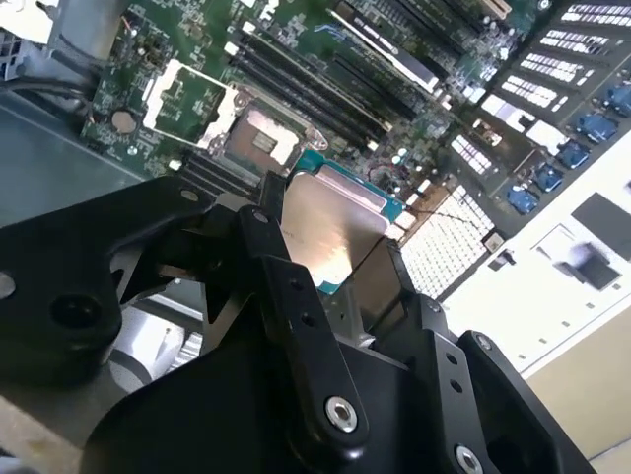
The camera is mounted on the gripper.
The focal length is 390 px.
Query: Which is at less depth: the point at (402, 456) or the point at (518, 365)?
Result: the point at (402, 456)
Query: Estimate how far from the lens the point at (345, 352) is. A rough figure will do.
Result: approx. 8 centimeters
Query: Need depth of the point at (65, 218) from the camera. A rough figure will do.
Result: approx. 8 centimeters
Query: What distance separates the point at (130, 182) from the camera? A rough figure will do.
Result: approx. 37 centimeters
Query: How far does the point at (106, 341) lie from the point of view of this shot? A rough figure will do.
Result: approx. 6 centimeters
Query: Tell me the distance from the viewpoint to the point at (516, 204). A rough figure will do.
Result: approx. 27 centimeters
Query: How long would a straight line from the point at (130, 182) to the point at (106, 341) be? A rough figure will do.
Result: approx. 35 centimeters
